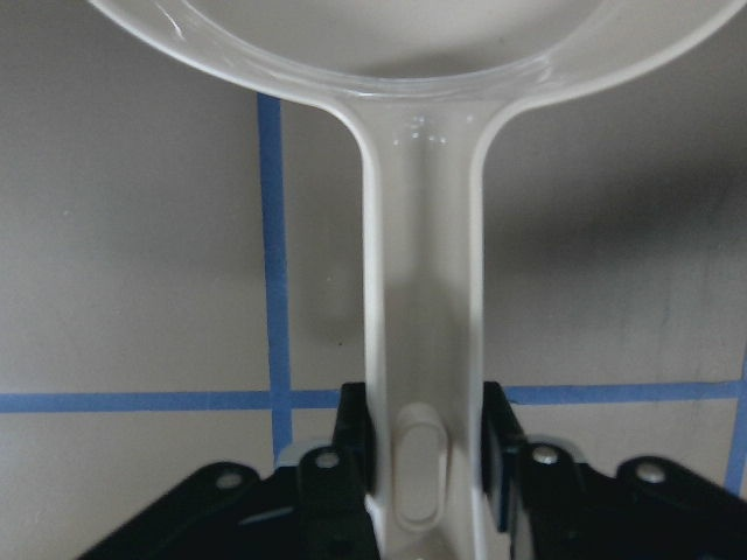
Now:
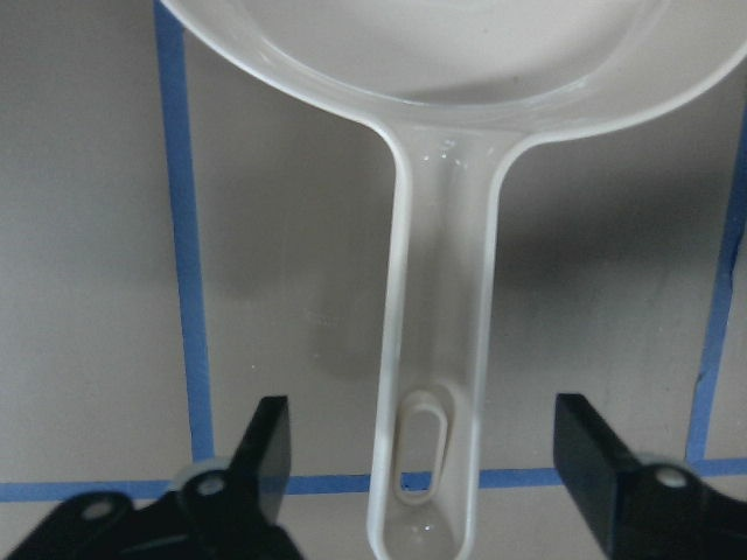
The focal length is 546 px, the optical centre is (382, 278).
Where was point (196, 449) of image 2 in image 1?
[274, 361]
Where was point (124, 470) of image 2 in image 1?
[206, 380]
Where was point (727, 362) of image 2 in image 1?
out of view
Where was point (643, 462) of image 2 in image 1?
on the gripper
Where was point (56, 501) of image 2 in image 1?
[143, 409]
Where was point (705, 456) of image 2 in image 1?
out of view
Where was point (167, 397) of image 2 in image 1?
[248, 308]
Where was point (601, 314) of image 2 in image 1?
[661, 231]
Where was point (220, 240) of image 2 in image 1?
[300, 156]
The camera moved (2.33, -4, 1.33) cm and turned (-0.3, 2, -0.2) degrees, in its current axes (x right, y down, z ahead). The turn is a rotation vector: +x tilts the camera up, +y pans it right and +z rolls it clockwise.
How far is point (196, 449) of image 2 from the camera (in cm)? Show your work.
Same point in image 1: (274, 361)
Lens distortion: small
Corrected for the turn = (274, 361) rotated by (0.3, -2, 0.2) degrees = (254, 358)
Shift in y = 358 - 449 = -91 px
Pixels from centre = 358 - 278 = 80 px
Depth = (focal length * move down - pixels from centre * move ahead) / shift = (546 * (-4) - 80 * 1.33) / (-91) = (-2184 - 106.4) / (-91) = -2290.4 / (-91) = 25.2 cm
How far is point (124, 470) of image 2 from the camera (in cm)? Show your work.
Same point in image 1: (206, 380)
Lens distortion: small
Corrected for the turn = (206, 380) rotated by (0.3, -2, 0.2) degrees = (185, 378)
Shift in y = 378 - 470 = -92 px
Pixels from centre = 378 - 278 = 100 px
Depth = (focal length * move down - pixels from centre * move ahead) / shift = (546 * (-4) - 100 * 1.33) / (-92) = (-2184 - 133) / (-92) = -2317 / (-92) = 25.2 cm
